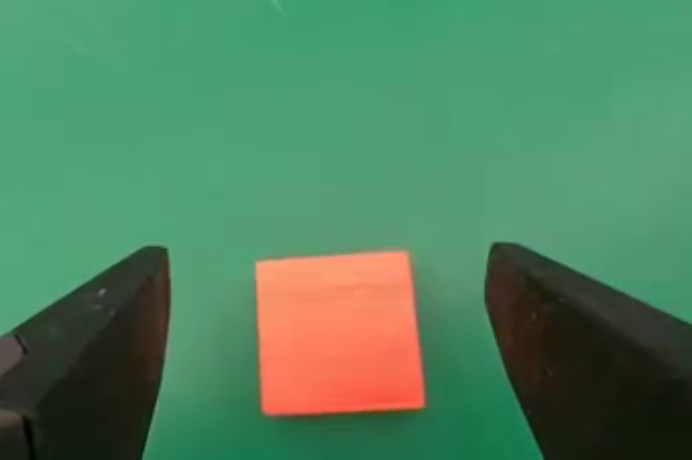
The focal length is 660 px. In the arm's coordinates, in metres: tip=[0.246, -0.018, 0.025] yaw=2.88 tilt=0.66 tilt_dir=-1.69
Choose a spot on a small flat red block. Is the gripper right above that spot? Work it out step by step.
Small flat red block: at (340, 332)
Where the gripper would land: (326, 294)
Offset right in the image ~ 0.003 m
Offset up in the image ~ -0.007 m
Image right, in the arm's axes = (cos(yaw), sin(yaw)) = (cos(2.88), sin(2.88)) = (-0.966, 0.259)
Image up, in the arm's axes = (-sin(yaw), cos(yaw)) = (-0.259, -0.966)
Move = offset right * image right + offset up * image up = 0.003 * (-0.966, 0.259) + (-0.007) * (-0.259, -0.966) = (-0.001, 0.008) m
Target = tip + move = (0.246, -0.018) + (-0.001, 0.008) = (0.245, -0.010) m
Length of the move = sqrt((-0.001)**2 + 0.008**2) = 0.008 m
Lined up (within 0.02 m)? 0.008 < 0.02, so yes
